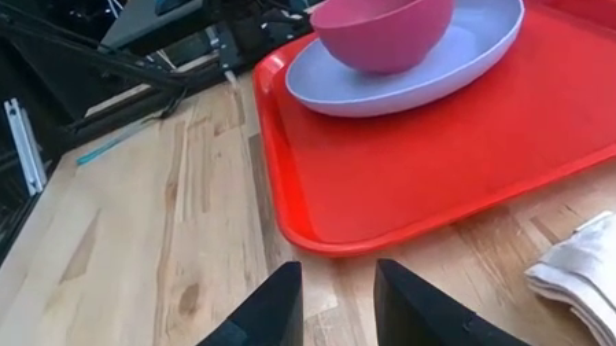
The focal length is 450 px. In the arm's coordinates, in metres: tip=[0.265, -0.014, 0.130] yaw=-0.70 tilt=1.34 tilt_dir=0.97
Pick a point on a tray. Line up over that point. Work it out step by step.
Tray: pixel (505, 133)
Where the gripper would land: below the image
Gap right in the image ≈ 0.111 m
Gap up in the image ≈ 0.240 m
Image right, in the arm's axes = (cos(yaw), sin(yaw)) = (cos(-0.70), sin(-0.70)) = (0.765, -0.644)
Image up, in the arm's axes = (-sin(yaw), cos(yaw)) = (0.644, 0.765)
Move = gap right · image right + gap up · image up = 0.111 · (0.765, -0.644) + 0.240 · (0.644, 0.765) = (0.239, 0.112) m
Target = tip + move = (0.265, -0.014) + (0.239, 0.112) = (0.504, 0.098) m
Distance to move = √(0.239² + 0.112²) = 0.264 m
Lined up already (within 0.02 m)? 0.264 ≥ 0.02, so no
